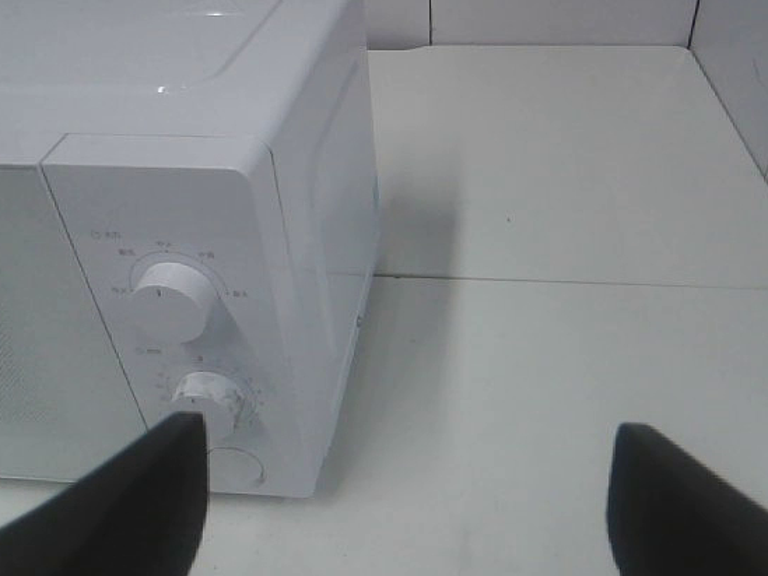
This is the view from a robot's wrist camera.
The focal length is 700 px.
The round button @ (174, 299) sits 32 cm from the camera.
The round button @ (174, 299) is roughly 4 cm across.
